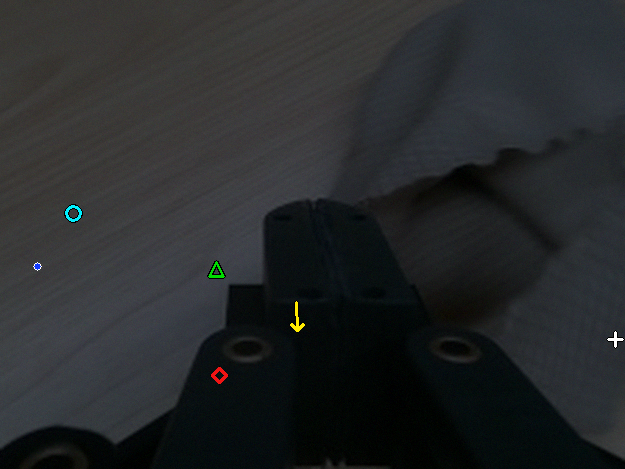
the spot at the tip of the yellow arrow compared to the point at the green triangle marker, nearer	the spot at the tip of the yellow arrow
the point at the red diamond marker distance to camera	6.9 cm
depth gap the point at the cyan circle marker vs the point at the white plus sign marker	4.3 cm
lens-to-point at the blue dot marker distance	15.8 cm
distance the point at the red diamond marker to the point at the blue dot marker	11.0 cm
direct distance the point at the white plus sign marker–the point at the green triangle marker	9.5 cm
